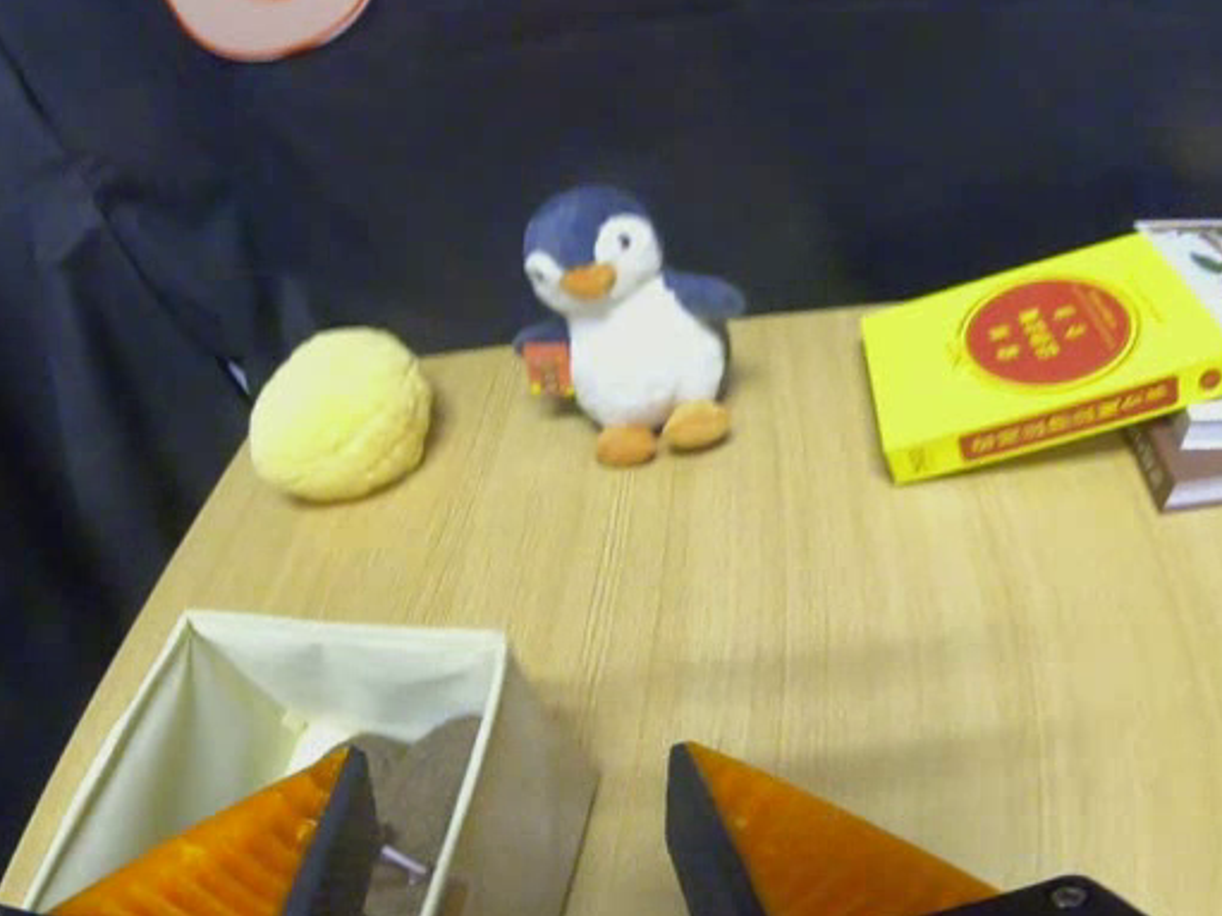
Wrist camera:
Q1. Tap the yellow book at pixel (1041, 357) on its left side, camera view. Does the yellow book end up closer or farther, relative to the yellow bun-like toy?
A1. Farther.

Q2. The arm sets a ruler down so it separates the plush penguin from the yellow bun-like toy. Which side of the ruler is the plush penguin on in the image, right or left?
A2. Right.

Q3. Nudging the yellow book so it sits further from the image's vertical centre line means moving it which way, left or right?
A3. Right.

